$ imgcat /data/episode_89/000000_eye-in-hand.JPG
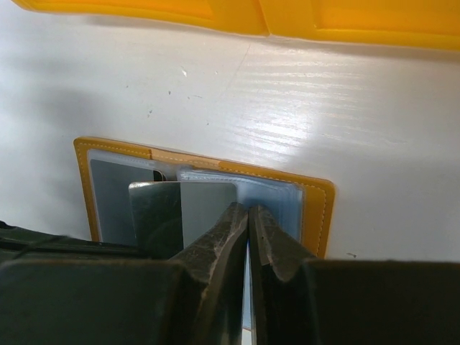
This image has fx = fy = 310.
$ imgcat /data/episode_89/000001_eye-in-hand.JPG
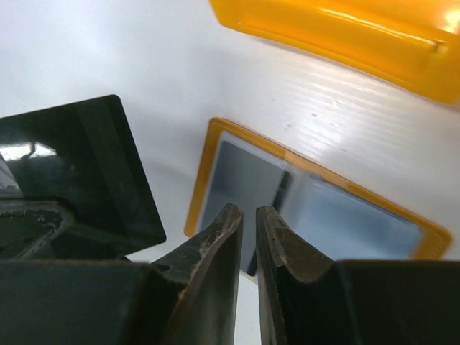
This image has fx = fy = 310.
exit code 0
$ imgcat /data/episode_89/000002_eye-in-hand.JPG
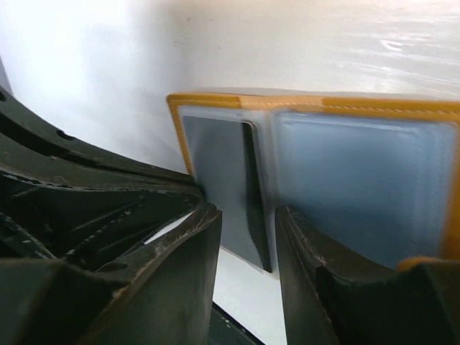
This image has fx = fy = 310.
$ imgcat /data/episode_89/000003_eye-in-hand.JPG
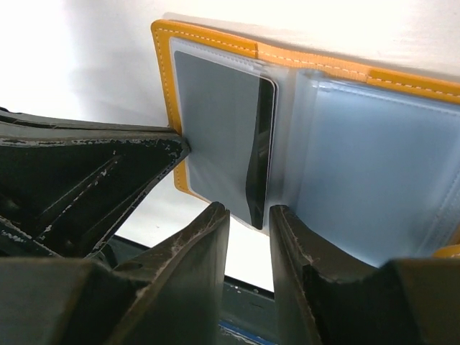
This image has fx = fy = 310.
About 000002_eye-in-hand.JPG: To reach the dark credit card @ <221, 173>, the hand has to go left.
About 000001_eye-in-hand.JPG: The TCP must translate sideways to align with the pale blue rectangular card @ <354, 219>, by 6.0 centimeters to the right.
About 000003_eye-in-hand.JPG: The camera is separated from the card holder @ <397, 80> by 10.7 centimeters.
